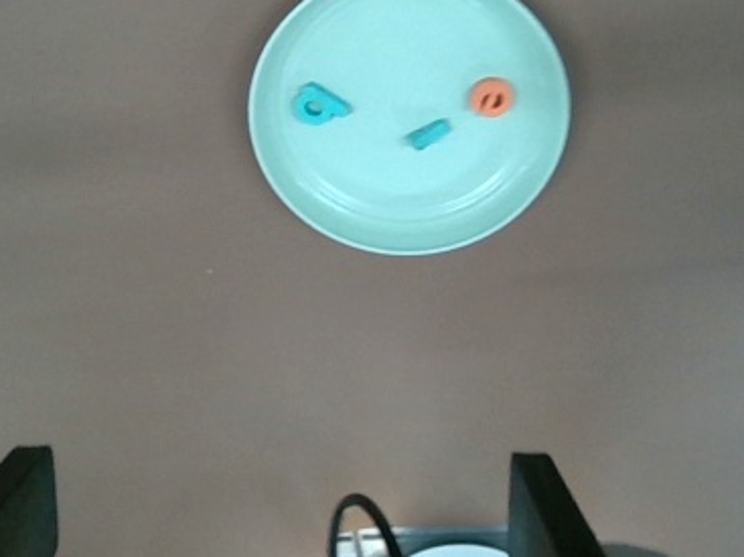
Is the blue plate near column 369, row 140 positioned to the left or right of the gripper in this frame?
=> It's right for the blue plate near column 369, row 140.
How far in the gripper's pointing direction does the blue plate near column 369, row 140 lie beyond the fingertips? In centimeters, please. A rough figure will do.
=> 37 centimeters in the pointing direction.
